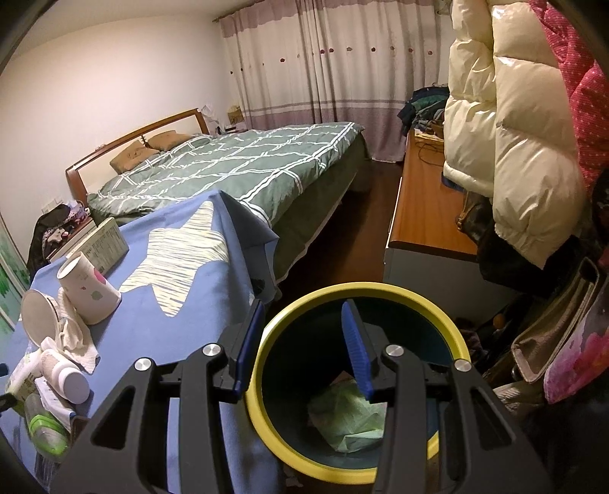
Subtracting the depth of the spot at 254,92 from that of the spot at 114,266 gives -242.3 cm.
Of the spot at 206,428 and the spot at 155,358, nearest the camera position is the spot at 206,428.
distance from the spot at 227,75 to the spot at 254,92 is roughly 61.6 cm
